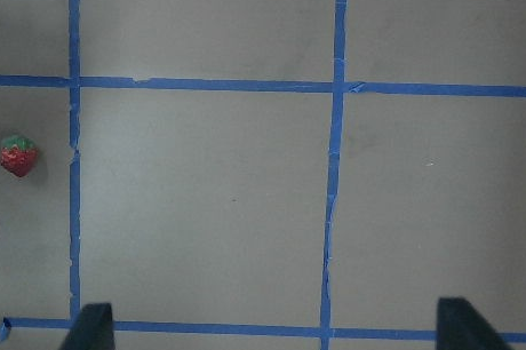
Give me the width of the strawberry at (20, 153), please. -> 30mm
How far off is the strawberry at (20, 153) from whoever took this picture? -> 470mm
